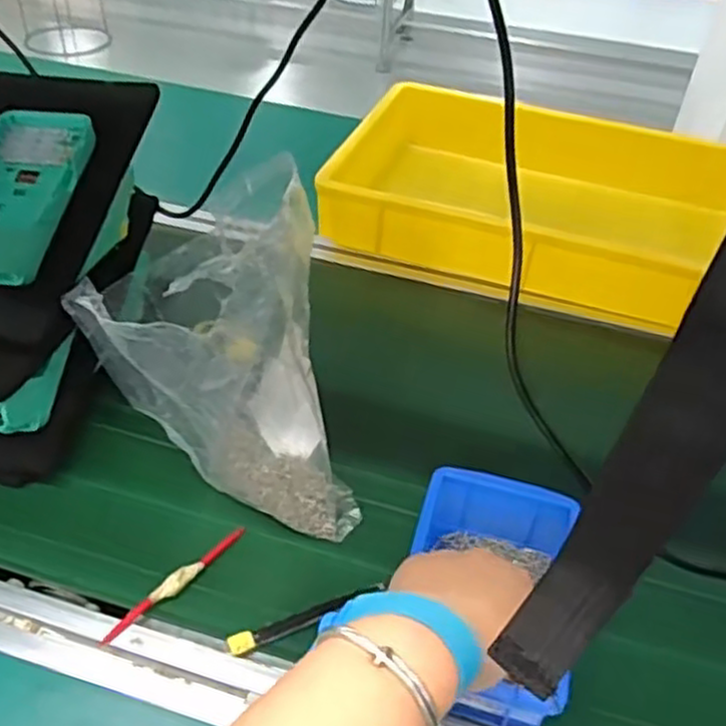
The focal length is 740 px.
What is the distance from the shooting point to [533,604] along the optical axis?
25.8cm

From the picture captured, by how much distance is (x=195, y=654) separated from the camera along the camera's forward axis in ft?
1.48

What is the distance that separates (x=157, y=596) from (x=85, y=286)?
7.72 inches

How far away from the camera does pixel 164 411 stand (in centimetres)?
49.0

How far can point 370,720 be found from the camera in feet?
0.89

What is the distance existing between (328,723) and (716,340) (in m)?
0.19

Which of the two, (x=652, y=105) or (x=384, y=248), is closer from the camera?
(x=384, y=248)

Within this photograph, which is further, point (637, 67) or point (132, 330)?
point (637, 67)

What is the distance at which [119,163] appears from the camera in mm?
562

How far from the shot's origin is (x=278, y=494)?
0.52m

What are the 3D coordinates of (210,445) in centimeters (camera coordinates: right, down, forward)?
(-10.6, 5.7, 51.3)

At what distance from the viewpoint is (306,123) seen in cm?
171.0

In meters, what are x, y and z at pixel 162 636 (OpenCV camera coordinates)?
(-0.123, 0.168, 0.453)

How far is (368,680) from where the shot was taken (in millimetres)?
283

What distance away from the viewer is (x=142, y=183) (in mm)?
1368

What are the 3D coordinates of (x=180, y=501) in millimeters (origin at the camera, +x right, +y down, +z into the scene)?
(-134, 102, 545)

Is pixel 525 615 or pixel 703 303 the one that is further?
pixel 525 615

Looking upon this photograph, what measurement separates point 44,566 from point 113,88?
16.31 inches

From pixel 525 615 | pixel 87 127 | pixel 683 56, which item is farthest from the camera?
pixel 683 56

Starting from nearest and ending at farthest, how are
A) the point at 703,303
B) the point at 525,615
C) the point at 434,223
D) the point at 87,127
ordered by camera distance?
1. the point at 703,303
2. the point at 525,615
3. the point at 87,127
4. the point at 434,223

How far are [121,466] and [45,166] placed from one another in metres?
0.23

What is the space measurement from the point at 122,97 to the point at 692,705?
882mm

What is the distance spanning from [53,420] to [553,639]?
40.8 cm
